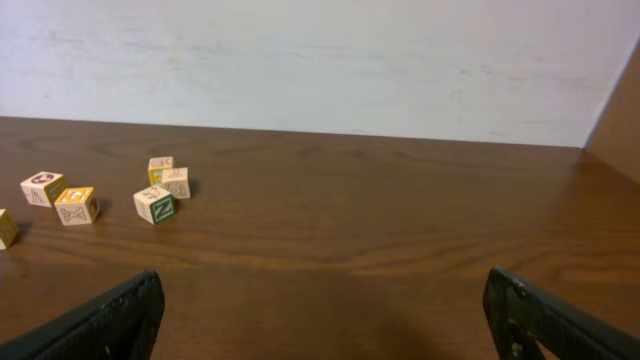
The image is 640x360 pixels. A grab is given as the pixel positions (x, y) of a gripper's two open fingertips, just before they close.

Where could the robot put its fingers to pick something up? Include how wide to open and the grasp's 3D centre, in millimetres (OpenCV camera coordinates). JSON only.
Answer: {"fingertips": [[127, 215], [185, 206]], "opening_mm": 62, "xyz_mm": [-186, 37, 375]}

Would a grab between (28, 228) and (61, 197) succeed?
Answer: No

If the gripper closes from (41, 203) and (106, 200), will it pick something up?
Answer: No

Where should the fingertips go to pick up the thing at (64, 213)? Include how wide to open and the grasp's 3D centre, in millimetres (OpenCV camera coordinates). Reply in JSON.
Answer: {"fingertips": [[55, 214], [106, 211]], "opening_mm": 51, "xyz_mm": [-264, 39, 361]}

